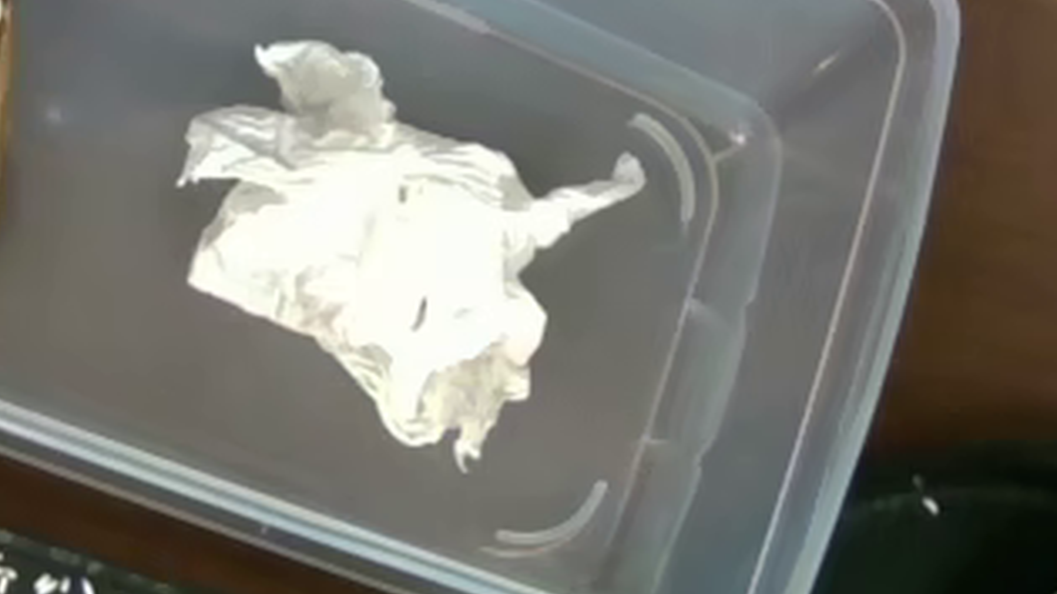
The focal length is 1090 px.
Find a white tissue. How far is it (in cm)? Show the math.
Pixel: (380, 229)
Endpoints: (192, 123), (546, 315)
Apparent size = √((546 - 192)² + (315 - 123)²) = 403 px
Real size ≈ 11.2 cm
Distance = focal length × real size / apparent size = 1090 × 11.2 / 403 = 30.3 cm
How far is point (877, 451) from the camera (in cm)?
36.9
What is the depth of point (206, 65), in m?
0.34
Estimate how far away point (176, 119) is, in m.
0.34
